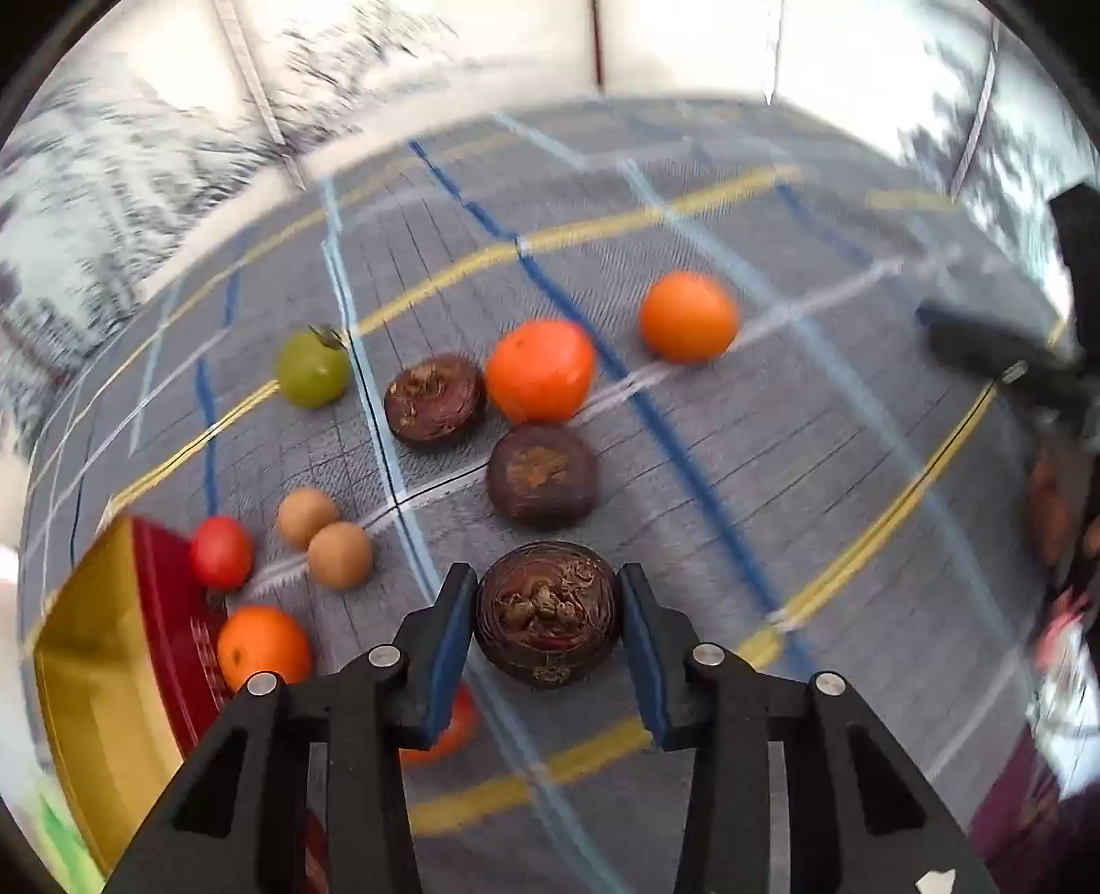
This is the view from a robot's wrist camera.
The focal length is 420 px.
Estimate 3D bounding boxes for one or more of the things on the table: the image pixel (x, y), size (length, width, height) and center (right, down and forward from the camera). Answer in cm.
- small brown longan: [340, 555], [2.3, 2.0, 1.9], [-7.1, 3.9, 13.2] cm
- red cherry tomato: [221, 555], [3.0, 2.2, 2.4], [-13.3, 4.3, 13.2] cm
- small brown longan: [305, 511], [2.3, 1.9, 2.0], [-8.9, 2.7, 14.0] cm
- orange fruit: [685, 317], [3.7, 3.5, 3.1], [5.8, -5.0, 16.7] cm

